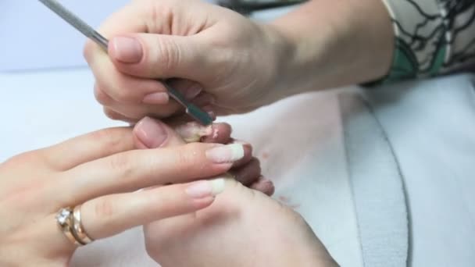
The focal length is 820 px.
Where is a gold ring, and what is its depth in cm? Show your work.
Location: (80, 227)
Endpoints: (74, 207), (85, 243)
Size in pixels = √((85 - 74)² + (243 - 207)²) = 38 px
Real size ≈ 1.8 cm
Depth = focal length × real size / size in pixels = 820 × 1.8 / 38 = 38.8 cm
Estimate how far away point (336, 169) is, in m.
0.482
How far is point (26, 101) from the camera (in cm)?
52.1
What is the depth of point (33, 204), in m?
0.395
